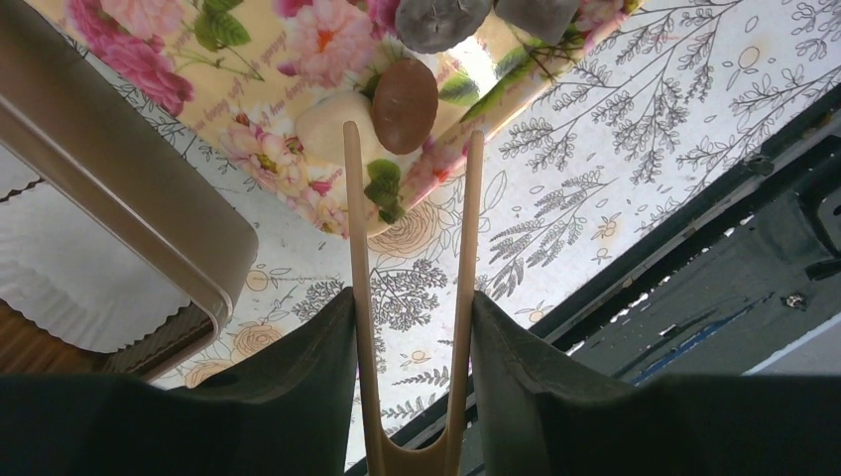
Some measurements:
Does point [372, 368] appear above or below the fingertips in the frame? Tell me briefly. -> Point [372, 368] appears below the fingertips in the frame.
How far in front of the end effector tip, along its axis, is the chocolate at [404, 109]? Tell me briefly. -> Roughly 0.060 m ahead of the tips.
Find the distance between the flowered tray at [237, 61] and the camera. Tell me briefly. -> Estimated at 0.161 m.
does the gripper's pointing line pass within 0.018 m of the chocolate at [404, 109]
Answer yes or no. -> no
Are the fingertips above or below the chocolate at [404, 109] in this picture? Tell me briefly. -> The fingertips appear below the chocolate at [404, 109] in the picture.
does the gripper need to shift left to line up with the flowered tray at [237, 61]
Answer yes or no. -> yes
